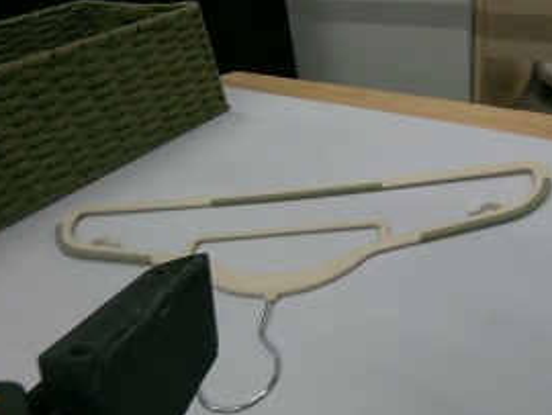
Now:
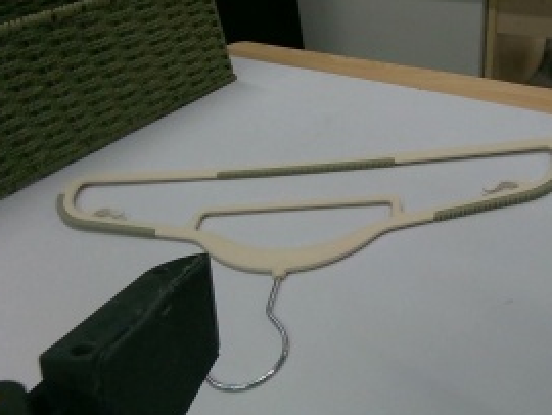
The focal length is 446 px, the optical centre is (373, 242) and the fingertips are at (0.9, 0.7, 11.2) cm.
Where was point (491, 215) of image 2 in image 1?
[475, 236]
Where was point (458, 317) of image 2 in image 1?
[446, 335]
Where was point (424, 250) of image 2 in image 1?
[411, 271]
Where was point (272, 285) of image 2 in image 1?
[264, 308]
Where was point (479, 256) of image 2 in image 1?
[464, 275]
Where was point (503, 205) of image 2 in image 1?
[487, 225]
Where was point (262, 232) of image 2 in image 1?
[255, 257]
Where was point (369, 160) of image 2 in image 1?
[357, 185]
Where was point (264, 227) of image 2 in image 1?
[257, 253]
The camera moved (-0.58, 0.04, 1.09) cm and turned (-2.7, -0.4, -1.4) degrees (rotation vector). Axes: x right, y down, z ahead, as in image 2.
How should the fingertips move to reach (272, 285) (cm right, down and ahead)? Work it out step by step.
In image 1: (264, 308)
Lens distortion: small
Corrected for the turn = (264, 308) rotated by (2.7, 0.4, 1.4) degrees = (267, 284)
Disparity in x = 267 − 272 = -5 px, too small to triangulate
Depth ≈ 27.4 cm
Right of the camera = (x − centre x) × depth / focal length = (272 − 373) × 27.4 / 446 = -6.2 cm
Down from the camera = (y − centre y) × depth / focal length = (285 − 242) × 27.4 / 446 = 2.6 cm
From the fingertips = (right, down, depth) − fingertips = (-6.2, 2.6, 27.4) − (0.9, 0.7, 11.2) = (-7.1, 1.9, 16.2) cm
Between the fingers? no
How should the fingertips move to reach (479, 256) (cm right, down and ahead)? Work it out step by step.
In image 1: (464, 275)
Lens distortion: small
Corrected for the turn = (464, 275) rotated by (2.7, 0.4, 1.4) degrees = (466, 256)
Disparity in x = 466 − 479 = -13 px
Pixels from centre = 466 − 373 = 93 px
Depth = (focal length × move right − pixels from centre × move ahead) / disparity = (446 × (-0.58) − 93 × 1.09) / (-13) = (-258.68 − 101.37) / (-13) = -360.05 / (-13) = 27.7 cm
Right of the camera = (x − centre x) × depth / focal length = (479 − 373) × 27.7 / 446 = 6.6 cm
Down from the camera = (y − centre y) × depth / focal length = (256 − 242) × 27.7 / 446 = 0.9 cm
From the fingertips = (right, down, depth) − fingertips = (6.6, 0.9, 27.7) − (0.9, 0.7, 11.2) = (5.7, 0.2, 16.5) cm
Between the fingers? no
